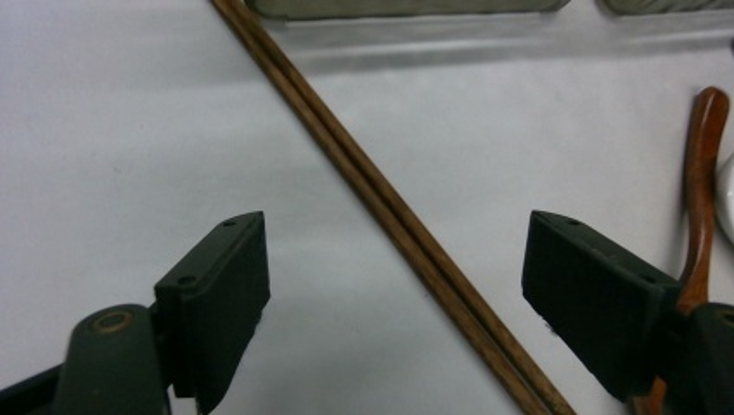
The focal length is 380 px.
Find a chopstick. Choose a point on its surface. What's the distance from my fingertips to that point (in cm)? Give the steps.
Where the fingertips would meet: pixel (398, 232), depth ≈ 11.4 cm
Chopstick: pixel (530, 389), depth ≈ 14.3 cm
Ahead = object depth - fingertip depth = 14.3 - 11.4 = 2.9 cm
Right of the fingertips ≈ 5.3 cm
Down from the fingertips ≈ 6.3 cm
Distance = √(ahead² + right² + down²) = √(2.9² + 5.3² + 6.3²) = 8.7 cm
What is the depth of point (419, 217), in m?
0.146
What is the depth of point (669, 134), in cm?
19.0
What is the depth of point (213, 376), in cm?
6.6
